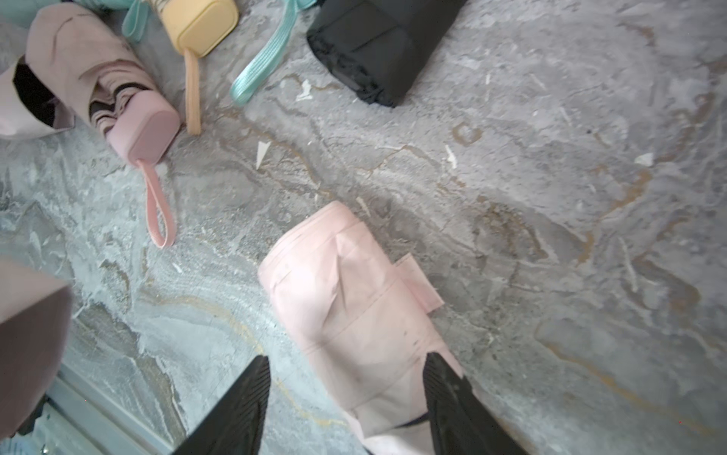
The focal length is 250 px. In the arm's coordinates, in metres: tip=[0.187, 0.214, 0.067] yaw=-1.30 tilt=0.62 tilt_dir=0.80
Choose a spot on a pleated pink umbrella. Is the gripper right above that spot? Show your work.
Pleated pink umbrella: at (354, 300)
Spot straight below the gripper: (365, 350)
Offset right in the picture ≈ -0.005 m
Offset up in the picture ≈ 0.020 m
Picture right, in the arm's axes = (cos(yaw), sin(yaw)) = (cos(-1.30), sin(-1.30)) = (0.267, -0.964)
Picture up, in the arm's axes = (-sin(yaw), cos(yaw)) = (0.964, 0.267)
Move = offset right · picture right + offset up · picture up = -0.005 · (0.267, -0.964) + 0.020 · (0.964, 0.267) = (0.018, 0.010) m
New position = tip + move = (0.187, 0.214) + (0.018, 0.010) = (0.205, 0.224) m
Distance to move = √(0.018² + 0.010²) = 0.021 m
Lined up (within 0.02 m)? 0.021 ≥ 0.02, so no
